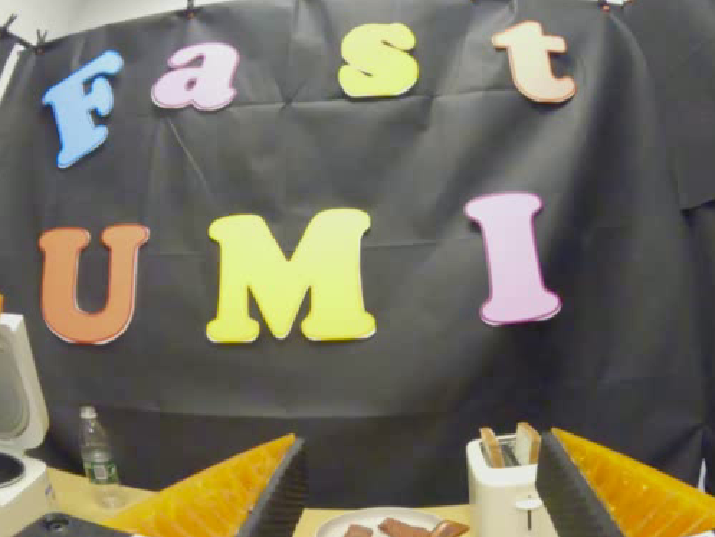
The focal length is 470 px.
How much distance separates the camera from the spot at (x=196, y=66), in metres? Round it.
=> 1.05
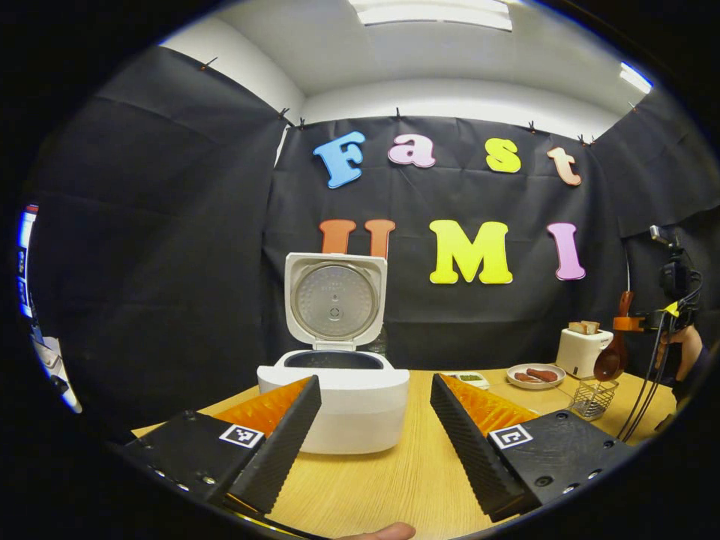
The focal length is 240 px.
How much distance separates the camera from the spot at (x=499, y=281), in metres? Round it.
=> 0.80
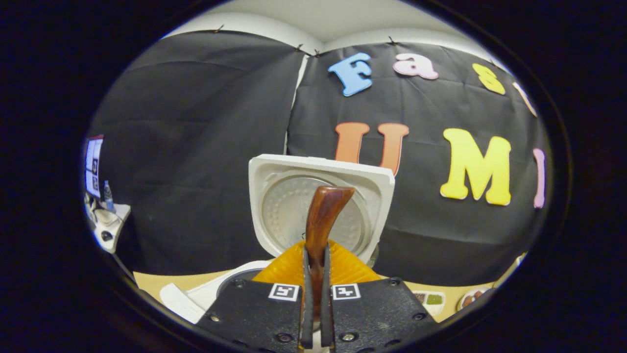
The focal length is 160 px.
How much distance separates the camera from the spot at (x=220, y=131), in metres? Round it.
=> 0.74
